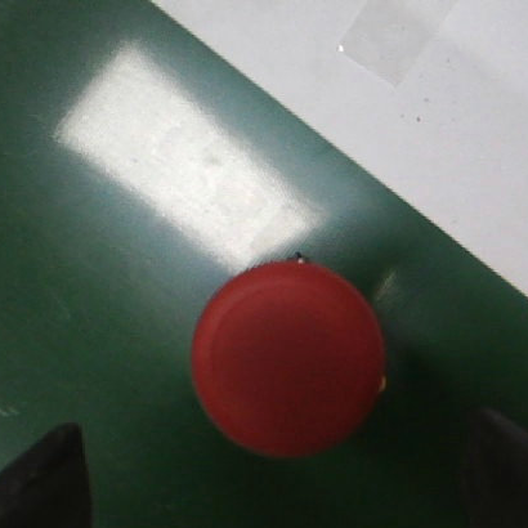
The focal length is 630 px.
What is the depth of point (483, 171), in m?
0.26
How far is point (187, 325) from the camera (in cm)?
20.3
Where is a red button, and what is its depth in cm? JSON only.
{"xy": [287, 350], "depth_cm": 13.7}
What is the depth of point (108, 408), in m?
0.20
